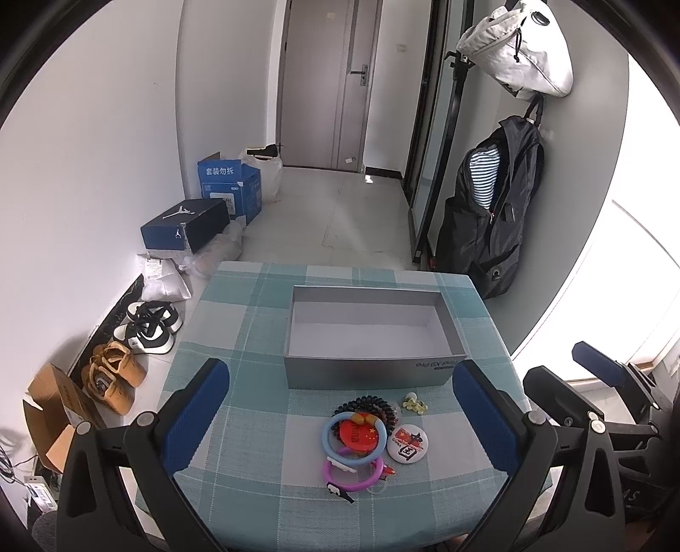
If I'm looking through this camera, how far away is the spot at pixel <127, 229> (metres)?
0.747 m
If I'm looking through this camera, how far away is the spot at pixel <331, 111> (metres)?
1.971 m
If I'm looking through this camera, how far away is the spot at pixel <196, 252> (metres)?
0.899 m
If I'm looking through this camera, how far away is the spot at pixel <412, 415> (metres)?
0.248 m
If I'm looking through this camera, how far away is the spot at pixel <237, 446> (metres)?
0.203 m
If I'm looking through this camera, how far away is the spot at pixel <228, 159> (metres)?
1.484 m
